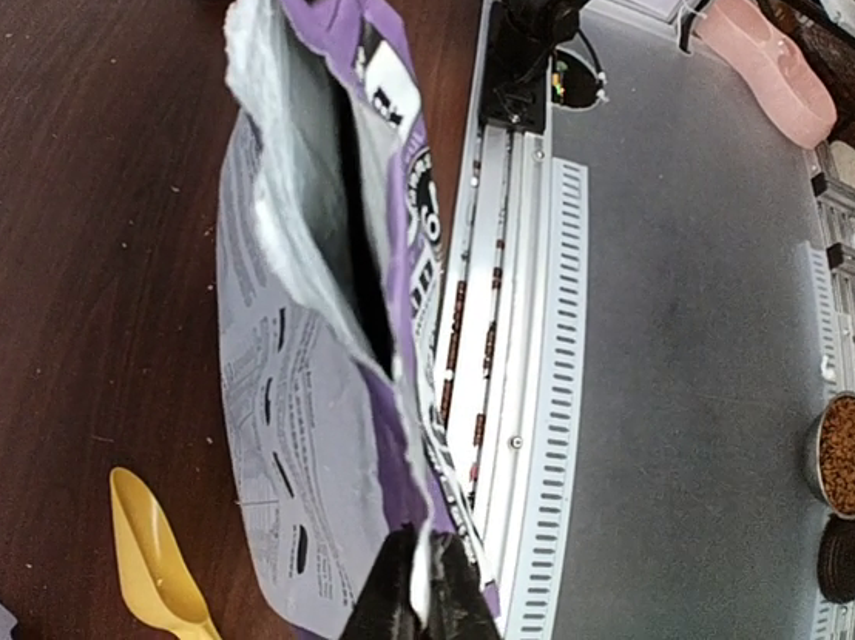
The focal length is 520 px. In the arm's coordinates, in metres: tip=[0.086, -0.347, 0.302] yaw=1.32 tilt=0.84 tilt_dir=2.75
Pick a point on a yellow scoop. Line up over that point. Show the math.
Yellow scoop: at (161, 592)
Going straight down, the gripper lands at: (359, 511)
Gap right in the image: about -0.133 m
Gap up in the image: about -0.067 m
Image right, in the arm's axes = (cos(yaw), sin(yaw)) = (cos(1.32), sin(1.32)) = (0.248, 0.969)
Image up, in the arm's axes = (-sin(yaw), cos(yaw)) = (-0.969, 0.248)
Move = gap right * image right + gap up * image up = -0.133 * (0.248, 0.969) + (-0.067) * (-0.969, 0.248) = (0.032, -0.145) m
Target = tip + move = (0.086, -0.347) + (0.032, -0.145) = (0.118, -0.492) m
Distance to move = sqrt(0.032^2 + (-0.145)^2) = 0.148 m
Lined up before the move (within 0.02 m)? 0.148 >= 0.02, so no
